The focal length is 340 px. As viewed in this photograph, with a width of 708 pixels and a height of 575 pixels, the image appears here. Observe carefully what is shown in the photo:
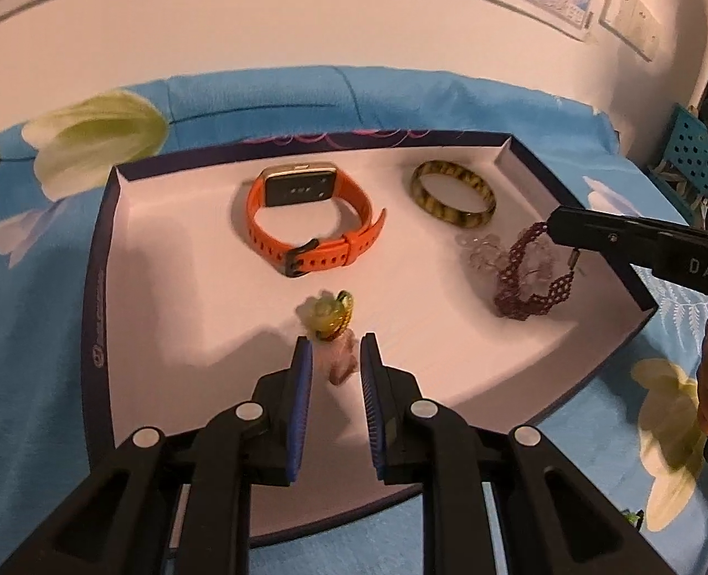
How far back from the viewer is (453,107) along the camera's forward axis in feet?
0.947

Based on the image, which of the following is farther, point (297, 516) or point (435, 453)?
point (297, 516)

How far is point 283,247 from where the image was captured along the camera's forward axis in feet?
0.496

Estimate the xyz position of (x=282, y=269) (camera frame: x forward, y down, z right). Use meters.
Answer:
(0.163, -0.009, -0.035)

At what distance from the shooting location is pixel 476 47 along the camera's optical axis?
26.5cm

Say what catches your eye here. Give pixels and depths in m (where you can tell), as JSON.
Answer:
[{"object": "clear bead bracelet", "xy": [480, 250]}, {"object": "pink stone pendant", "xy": [342, 366], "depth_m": 0.139}, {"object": "dark red beaded bracelet", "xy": [530, 278]}, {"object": "white-lined tray", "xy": [104, 262], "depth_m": 0.124}, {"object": "mottled bangle", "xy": [452, 200]}, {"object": "small green charm", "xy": [327, 314], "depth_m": 0.143}]

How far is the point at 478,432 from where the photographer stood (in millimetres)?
76

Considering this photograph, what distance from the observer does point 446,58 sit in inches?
10.51

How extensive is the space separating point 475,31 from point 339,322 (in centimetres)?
31.0

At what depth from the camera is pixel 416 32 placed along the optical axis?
0.235 meters

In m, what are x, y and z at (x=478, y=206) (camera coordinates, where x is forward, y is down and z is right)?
(0.221, -0.055, 0.087)

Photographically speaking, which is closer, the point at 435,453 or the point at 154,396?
the point at 435,453

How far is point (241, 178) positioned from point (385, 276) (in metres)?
0.101

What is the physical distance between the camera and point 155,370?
121 millimetres

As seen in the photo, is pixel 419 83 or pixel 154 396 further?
pixel 419 83

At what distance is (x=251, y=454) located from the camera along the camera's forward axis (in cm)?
7.0

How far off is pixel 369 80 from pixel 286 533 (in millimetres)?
296

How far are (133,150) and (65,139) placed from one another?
0.059 metres
